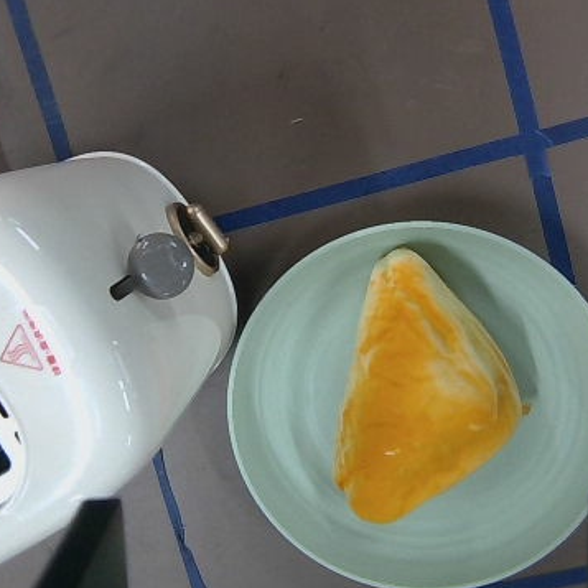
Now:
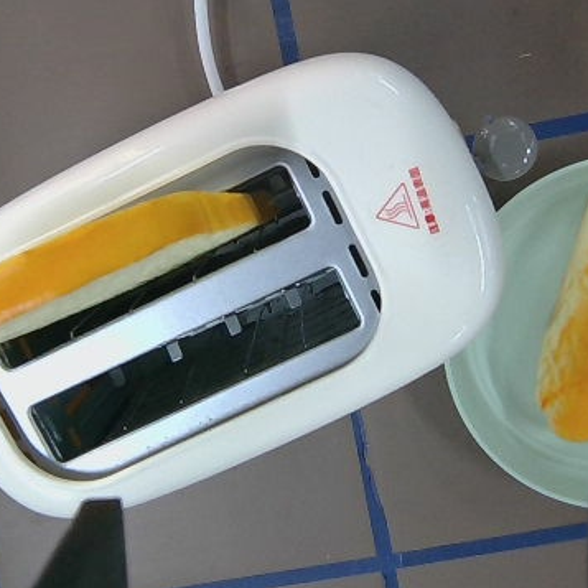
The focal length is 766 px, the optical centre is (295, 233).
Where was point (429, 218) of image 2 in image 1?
[50, 359]
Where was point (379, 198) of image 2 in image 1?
[0, 341]
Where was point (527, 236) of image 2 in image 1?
[317, 308]
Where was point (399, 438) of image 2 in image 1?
[215, 518]
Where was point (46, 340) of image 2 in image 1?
out of view
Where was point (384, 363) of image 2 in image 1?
[33, 506]
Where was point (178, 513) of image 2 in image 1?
out of view
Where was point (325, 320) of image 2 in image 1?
out of view
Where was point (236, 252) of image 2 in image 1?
out of view
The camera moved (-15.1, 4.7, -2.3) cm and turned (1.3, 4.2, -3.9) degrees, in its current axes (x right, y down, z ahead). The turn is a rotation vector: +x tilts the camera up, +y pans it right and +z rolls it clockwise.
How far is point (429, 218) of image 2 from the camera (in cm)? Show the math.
Same point in image 1: (50, 359)
Lens distortion: small
Corrected for the turn = (50, 359) rotated by (-1.3, -4.2, 3.9) degrees = (-24, 361)
Disparity in x = -24 - 429 = -453 px
Pixels from centre = -24 - 295 = -319 px
Depth = (focal length * move right - pixels from centre * move ahead) / disparity = (766 * (-15.1) - (-319) * (-2.3)) / (-453) = (-11566.6 - 733.7) / (-453) = -12300.3 / (-453) = 27.2 cm
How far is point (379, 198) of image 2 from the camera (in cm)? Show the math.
Same point in image 1: (0, 341)
Lens distortion: small
Corrected for the turn = (0, 341) rotated by (-1.3, -4.2, 3.9) degrees = (-75, 340)
Disparity in x = -75 - 379 = -454 px
Pixels from centre = -75 - 295 = -370 px
Depth = (focal length * move right - pixels from centre * move ahead) / disparity = (766 * (-15.1) - (-370) * (-2.3)) / (-454) = (-11566.6 - 851) / (-454) = -12417.6 / (-454) = 27.4 cm
